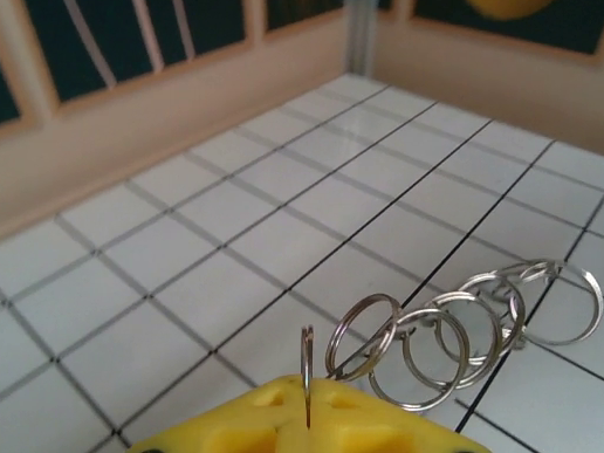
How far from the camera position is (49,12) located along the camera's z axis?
0.51m

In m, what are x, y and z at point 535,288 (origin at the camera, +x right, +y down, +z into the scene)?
(0.239, 0.064, 0.473)

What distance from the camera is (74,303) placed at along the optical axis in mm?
459

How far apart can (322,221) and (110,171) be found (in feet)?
1.02

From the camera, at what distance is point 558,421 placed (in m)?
0.36

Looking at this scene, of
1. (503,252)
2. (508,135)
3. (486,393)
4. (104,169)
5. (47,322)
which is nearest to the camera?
(486,393)

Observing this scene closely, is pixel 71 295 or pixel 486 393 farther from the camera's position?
pixel 71 295

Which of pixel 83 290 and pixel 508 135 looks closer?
pixel 83 290

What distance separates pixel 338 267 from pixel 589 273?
0.871 ft

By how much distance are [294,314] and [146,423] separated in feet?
0.53

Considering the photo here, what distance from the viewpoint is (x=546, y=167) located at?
0.65 metres

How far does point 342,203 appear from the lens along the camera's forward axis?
58.6 centimetres

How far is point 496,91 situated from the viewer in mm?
794

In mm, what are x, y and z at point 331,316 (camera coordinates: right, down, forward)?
(29, 87, 445)

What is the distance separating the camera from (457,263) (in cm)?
50.0

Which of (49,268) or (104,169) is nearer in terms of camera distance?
(49,268)

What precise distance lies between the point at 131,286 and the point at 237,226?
0.454 ft

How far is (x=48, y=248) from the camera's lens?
20.55 inches

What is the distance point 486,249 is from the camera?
51.7 centimetres

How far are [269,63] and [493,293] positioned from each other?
53.4cm

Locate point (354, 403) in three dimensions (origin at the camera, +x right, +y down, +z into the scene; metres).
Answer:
(0.009, 0.030, 0.079)

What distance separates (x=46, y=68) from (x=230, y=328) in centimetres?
36.8

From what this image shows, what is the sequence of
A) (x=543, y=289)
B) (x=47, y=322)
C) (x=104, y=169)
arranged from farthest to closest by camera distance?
(x=104, y=169), (x=543, y=289), (x=47, y=322)
